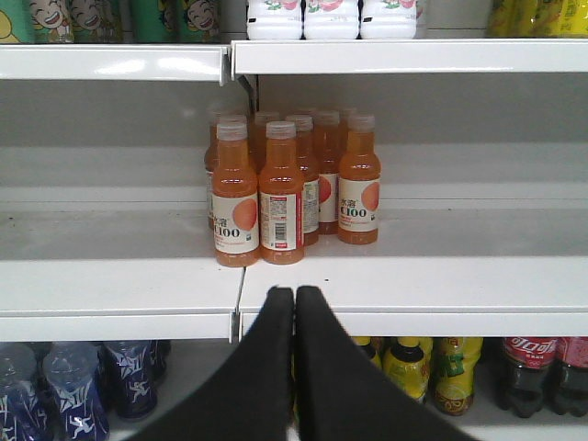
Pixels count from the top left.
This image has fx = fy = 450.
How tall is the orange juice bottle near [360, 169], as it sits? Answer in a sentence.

It's 18.8 cm tall.

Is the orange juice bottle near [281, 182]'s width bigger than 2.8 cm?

Yes

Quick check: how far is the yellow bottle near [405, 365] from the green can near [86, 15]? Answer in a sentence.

It comes to 64.2 cm.

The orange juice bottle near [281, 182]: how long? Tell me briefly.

19.7 cm or so.

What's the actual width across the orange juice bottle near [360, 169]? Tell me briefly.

5.9 cm wide.

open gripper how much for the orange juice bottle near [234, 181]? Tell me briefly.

About 5.8 cm across.

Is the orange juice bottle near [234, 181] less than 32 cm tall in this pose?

Yes

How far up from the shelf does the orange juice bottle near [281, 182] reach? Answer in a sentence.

Its top is 19.0 cm up.

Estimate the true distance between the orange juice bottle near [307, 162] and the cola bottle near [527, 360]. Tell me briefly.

Around 47.2 cm, point to point.

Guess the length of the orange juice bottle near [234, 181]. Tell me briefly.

Estimated 20.0 cm.

